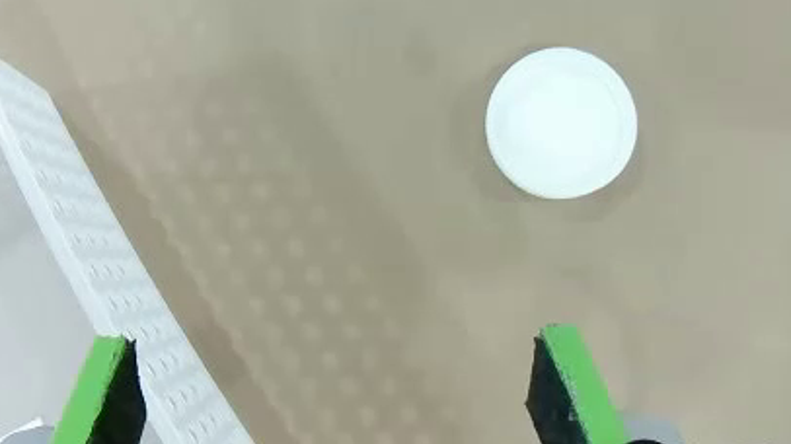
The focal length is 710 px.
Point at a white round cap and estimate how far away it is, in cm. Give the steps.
Position in the image: (562, 115)
Opposite edges: (561, 47), (561, 197)
Span in the image = 197 - 47 = 150 px
Actual span ≈ 5.4 cm
Depth = focal length * actual span / span in the image = 710 * 5.4 / 150 = 25.6 cm
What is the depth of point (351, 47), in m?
0.260
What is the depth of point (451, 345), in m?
0.243
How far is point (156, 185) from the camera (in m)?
0.261
